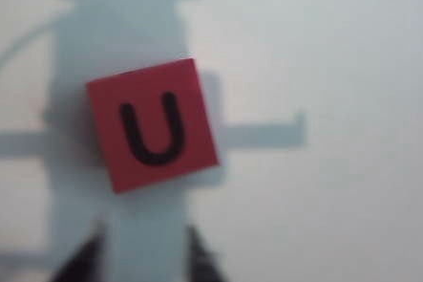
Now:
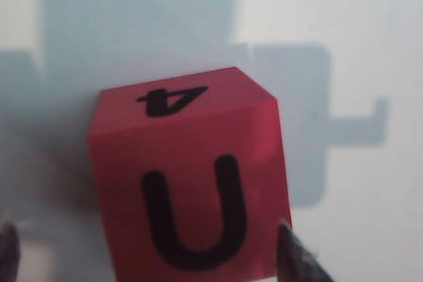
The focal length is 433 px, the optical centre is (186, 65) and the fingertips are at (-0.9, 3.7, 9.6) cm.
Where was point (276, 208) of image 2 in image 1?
[201, 124]
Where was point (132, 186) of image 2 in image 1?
[113, 113]
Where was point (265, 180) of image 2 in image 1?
[192, 107]
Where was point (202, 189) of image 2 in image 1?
[155, 113]
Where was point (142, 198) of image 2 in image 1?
[120, 120]
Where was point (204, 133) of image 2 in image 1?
[154, 79]
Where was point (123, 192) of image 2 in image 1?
[108, 117]
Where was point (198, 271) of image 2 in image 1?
[157, 167]
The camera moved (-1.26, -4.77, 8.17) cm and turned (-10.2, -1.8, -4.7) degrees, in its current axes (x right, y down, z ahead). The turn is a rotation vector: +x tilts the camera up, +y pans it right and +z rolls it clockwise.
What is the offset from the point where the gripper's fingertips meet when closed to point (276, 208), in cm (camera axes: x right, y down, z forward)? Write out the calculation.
In image 1: (201, 124)
Lens distortion: small
Without the rotation = (201, 124) rotated by (10.2, 1.8, 4.7) degrees = (213, 48)
Parallax in y = 48 - 208 = -160 px
Pixels from centre = 48 - 65 = -17 px
Depth = (focal length × move down - pixels from centre × move ahead) / parallax = (433 × (-4.77) - (-17) × 8.17) / (-160) = (-2065.41 - (-138.89)) / (-160) = -1926.52 / (-160) = 12.0 cm
Right of the camera = (x - centre x) × depth / focal length = (276 - 186) × 12.0 / 433 = 2.5 cm
Down from the camera = (y - centre y) × depth / focal length = (208 - 65) × 12.0 / 433 = 4.0 cm
From the fingertips = (right, down, depth) - fingertips = (2.5, 4.0, 12.0) - (-0.9, 3.7, 9.6) = (3.4, 0.3, 2.4) cm
Would closing now pinch that exact spot? no
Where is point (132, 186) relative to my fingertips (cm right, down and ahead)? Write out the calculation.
In image 1: (113, 113)
Lens distortion: small
Without the rotation = (113, 113) rotated by (10.2, 1.8, 4.7) degrees = (127, 30)
Parallax in y = 30 - 186 = -156 px
Pixels from centre = 30 - 65 = -35 px
Depth = (focal length × move down - pixels from centre × move ahead) / parallax = (433 × (-4.77) - (-35) × 8.17) / (-156) = (-2065.41 - (-285.95)) / (-156) = -1779.46 / (-156) = 11.4 cm
Right of the camera = (x - centre x) × depth / focal length = (132 - 186) × 11.4 / 433 = -1.4 cm
Down from the camera = (y - centre y) × depth / focal length = (186 - 65) × 11.4 / 433 = 3.2 cm
From the fingertips = (right, down, depth) - fingertips = (-1.4, 3.2, 11.4) - (-0.9, 3.7, 9.6) = (-0.5, -0.5, 1.8) cm
Would closing now pinch that exact spot? no
